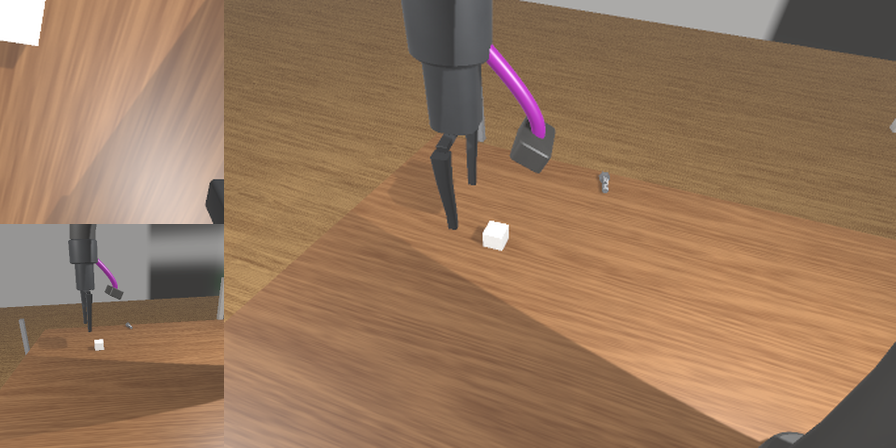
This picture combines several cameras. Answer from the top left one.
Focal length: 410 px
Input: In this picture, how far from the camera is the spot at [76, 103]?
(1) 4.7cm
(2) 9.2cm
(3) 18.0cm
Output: 3
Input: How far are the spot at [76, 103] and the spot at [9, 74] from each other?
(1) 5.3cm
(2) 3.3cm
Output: 2
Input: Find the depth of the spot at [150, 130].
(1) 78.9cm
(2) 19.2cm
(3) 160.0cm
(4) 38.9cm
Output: 2
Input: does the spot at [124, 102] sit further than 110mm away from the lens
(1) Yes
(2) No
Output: 1
